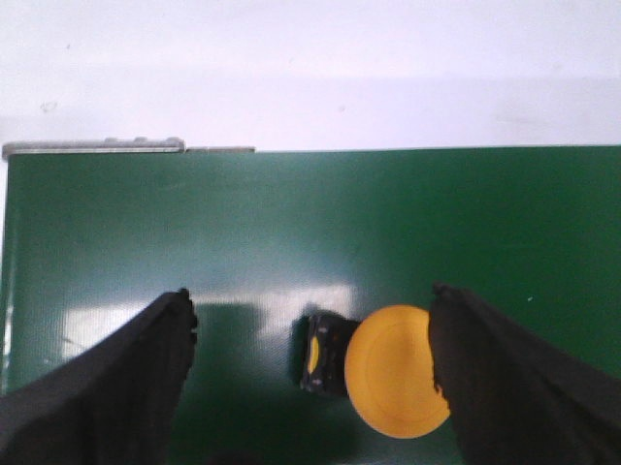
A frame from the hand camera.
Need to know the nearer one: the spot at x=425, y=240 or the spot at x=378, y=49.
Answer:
spot at x=425, y=240
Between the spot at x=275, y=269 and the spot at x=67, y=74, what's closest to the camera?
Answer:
spot at x=275, y=269
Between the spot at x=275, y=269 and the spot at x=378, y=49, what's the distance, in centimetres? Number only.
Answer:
18.7
